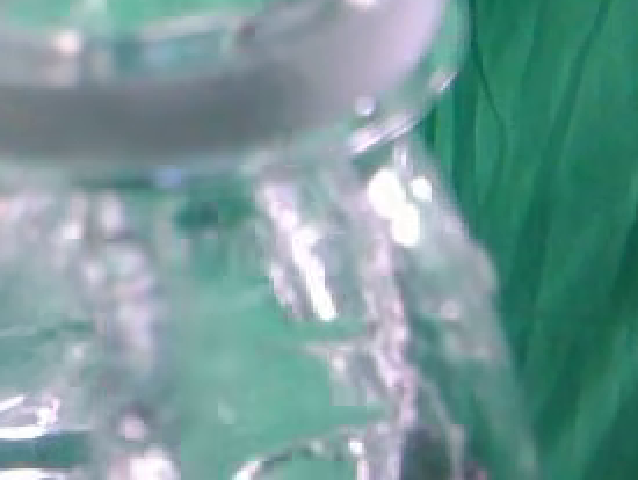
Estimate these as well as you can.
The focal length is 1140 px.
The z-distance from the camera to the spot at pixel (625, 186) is 17 in.
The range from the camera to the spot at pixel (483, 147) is 17 in.
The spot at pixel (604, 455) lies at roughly 16 in from the camera.
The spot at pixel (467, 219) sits 17 in from the camera.
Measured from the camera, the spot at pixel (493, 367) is 17 in away.
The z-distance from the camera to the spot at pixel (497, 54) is 17 in.
